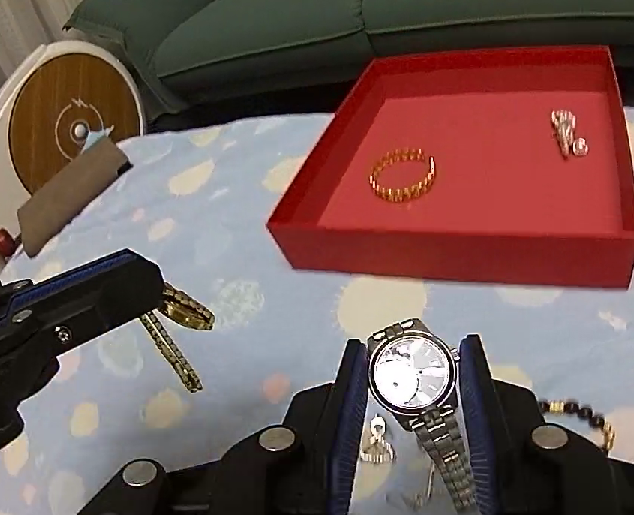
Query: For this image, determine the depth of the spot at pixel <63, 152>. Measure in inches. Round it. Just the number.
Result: 44
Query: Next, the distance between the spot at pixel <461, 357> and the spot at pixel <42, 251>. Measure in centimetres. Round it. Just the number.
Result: 63
